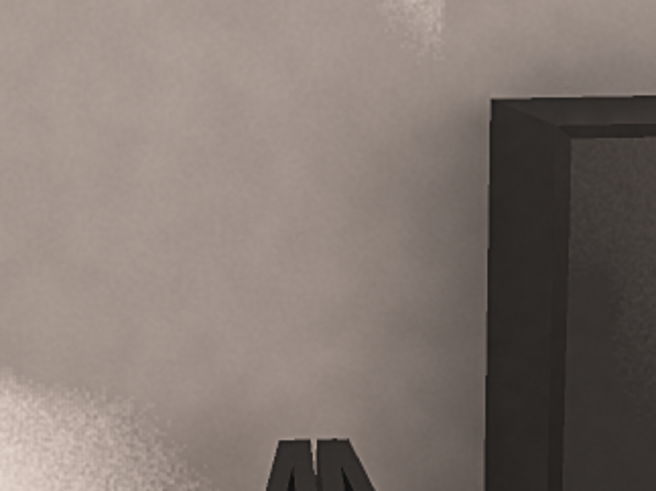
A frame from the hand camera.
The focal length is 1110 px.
- Using depth, how far is the surface at 17,151 from the surface at 386,354? Report lengths in mm.
- ~50 mm
- Depth reading at the surface at 23,270? Report lengths in mm.
- ~129 mm
- please estimate depth for the surface at 17,151
Report lengths in mm.
- ~125 mm
- Length of the straight line joining the surface at 63,421 and the surface at 354,49? Report lengths in mm.
- ~56 mm
- Give me the depth of the surface at 90,41. Report lengths in mm.
- ~123 mm
- Determine the distance from the surface at 90,41 to the surface at 250,193. Report lengths in mm.
- ~25 mm
